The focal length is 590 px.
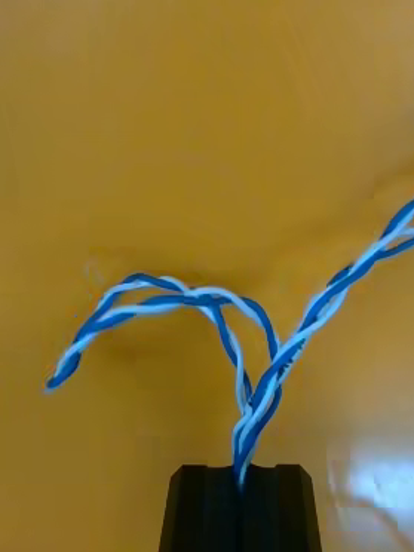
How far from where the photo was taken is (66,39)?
95 mm

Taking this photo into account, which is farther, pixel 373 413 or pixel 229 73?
pixel 373 413

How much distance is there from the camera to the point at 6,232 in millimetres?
109

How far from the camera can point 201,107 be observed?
99mm

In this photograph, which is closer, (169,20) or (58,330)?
(169,20)

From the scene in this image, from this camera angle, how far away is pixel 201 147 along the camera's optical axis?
0.10 metres

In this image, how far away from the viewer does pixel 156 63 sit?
3.77 inches

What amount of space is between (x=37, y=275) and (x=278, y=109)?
54 mm

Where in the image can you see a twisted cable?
[330, 296]

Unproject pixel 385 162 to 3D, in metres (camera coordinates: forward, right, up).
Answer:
(0.101, 0.032, 0.020)

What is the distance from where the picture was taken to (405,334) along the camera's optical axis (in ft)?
0.38

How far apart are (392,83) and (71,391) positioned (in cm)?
8.5

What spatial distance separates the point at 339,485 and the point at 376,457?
10 millimetres

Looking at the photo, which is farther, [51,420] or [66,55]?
[51,420]

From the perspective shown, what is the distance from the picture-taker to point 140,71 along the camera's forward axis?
0.317 ft

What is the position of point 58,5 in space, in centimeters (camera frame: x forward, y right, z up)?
(9.3, -2.5, 4.4)

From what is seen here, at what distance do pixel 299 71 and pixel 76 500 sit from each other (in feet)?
0.33

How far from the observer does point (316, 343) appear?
11.6 cm
